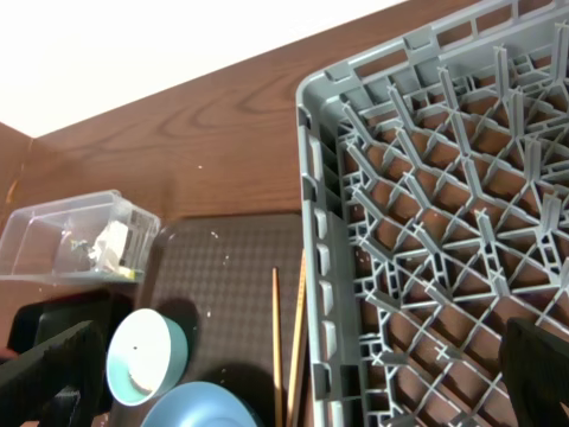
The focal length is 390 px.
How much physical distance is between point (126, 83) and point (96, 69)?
0.058m

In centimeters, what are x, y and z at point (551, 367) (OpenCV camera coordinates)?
(4.8, 2.7, 6.6)

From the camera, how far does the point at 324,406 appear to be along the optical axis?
1.074ft

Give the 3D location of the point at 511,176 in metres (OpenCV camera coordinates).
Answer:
(0.234, -0.038, 0.382)

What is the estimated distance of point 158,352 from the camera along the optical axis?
21.65 inches

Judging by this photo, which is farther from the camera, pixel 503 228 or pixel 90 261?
pixel 90 261

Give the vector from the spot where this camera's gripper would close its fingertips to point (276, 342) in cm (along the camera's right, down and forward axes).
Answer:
(-1.4, 12.1, 37.3)

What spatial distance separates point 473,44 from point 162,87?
61.4 cm

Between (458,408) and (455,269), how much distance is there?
0.421 ft

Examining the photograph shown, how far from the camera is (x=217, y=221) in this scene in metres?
0.592

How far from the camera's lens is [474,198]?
0.391 metres

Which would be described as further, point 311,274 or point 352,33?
point 352,33

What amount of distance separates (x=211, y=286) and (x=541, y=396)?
51.3 centimetres

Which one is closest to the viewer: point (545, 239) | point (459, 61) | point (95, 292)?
point (545, 239)

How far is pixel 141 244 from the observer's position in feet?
2.040

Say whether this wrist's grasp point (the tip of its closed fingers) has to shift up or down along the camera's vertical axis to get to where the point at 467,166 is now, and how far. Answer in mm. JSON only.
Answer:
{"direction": "up", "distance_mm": 78}

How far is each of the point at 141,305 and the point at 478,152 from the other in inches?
20.73

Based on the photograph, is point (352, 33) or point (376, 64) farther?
point (352, 33)

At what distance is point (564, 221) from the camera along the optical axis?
1.110 feet

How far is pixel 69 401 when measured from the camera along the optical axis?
8.4 cm

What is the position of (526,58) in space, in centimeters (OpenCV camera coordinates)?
(26.6, -17.0, 40.4)

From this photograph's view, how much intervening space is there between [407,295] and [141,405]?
404 millimetres

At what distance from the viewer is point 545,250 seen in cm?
34.3

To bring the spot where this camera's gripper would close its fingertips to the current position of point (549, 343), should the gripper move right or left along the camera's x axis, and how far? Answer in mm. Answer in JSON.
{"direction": "right", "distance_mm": 46}

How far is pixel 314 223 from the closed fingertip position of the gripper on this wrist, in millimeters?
306

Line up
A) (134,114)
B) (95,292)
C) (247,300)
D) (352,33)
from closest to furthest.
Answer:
(247,300), (352,33), (95,292), (134,114)

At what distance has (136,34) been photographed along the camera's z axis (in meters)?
0.682
